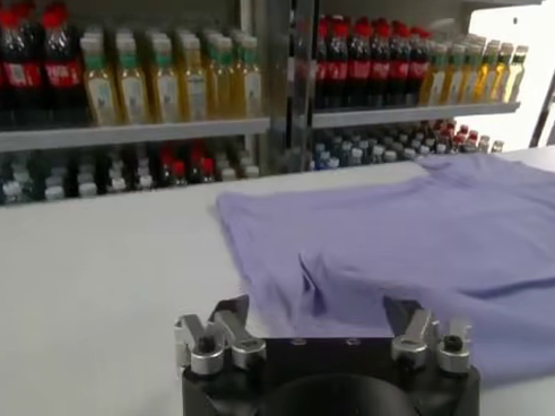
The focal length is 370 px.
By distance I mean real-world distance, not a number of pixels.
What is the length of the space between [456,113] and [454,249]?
1.03 m

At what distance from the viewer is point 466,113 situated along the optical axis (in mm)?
1261

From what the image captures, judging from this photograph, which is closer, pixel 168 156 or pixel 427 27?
pixel 168 156

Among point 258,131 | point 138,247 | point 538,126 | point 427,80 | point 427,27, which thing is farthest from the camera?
point 427,27

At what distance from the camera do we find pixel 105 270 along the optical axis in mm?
331

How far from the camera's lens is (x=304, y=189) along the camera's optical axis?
484mm

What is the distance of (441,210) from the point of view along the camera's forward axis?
1.468 feet

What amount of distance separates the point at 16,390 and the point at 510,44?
1581 millimetres

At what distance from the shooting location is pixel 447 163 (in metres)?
0.58

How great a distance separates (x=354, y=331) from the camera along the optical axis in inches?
11.22

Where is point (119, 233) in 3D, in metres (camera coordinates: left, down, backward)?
(0.159, 0.026, -0.382)

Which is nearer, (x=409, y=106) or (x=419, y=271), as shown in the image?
(x=419, y=271)

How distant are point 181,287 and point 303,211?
0.17 m

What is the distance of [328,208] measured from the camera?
441mm

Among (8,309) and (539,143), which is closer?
(8,309)

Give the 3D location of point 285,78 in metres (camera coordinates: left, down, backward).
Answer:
(-0.021, -0.315, -0.914)

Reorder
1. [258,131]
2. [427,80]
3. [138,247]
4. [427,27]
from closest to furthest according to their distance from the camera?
1. [138,247]
2. [258,131]
3. [427,80]
4. [427,27]

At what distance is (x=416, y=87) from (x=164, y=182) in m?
0.82

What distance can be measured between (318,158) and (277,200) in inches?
31.13

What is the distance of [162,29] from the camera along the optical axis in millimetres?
1011

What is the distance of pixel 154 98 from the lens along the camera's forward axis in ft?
3.02

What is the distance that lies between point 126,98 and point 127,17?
35.7cm

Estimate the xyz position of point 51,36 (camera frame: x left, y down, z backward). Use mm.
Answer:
(469, -356, -798)
